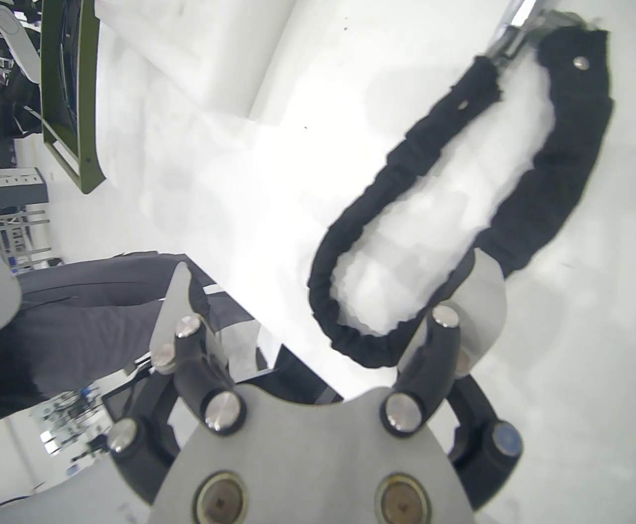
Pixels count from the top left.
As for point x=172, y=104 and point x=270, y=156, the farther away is point x=172, y=104.
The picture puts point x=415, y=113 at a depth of 16 cm.
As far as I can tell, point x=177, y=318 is 9 cm from the camera.
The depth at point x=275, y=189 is 23 cm.
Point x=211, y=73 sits 18 cm from the camera.
